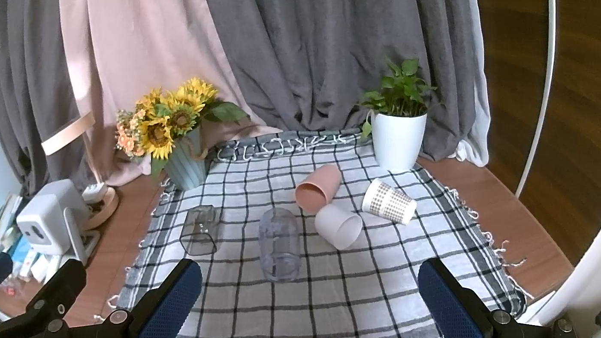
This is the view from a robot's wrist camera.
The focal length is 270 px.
**To centre the white plant pot at (398, 143), which direction would be counterproductive to pan, left or right?
(A) left
(B) right**
(A) left

**Looking at a transparency of this image from the side where it reads correctly, is the white plant pot at (398, 143) to the right or left?
(A) left
(B) right**
(B) right

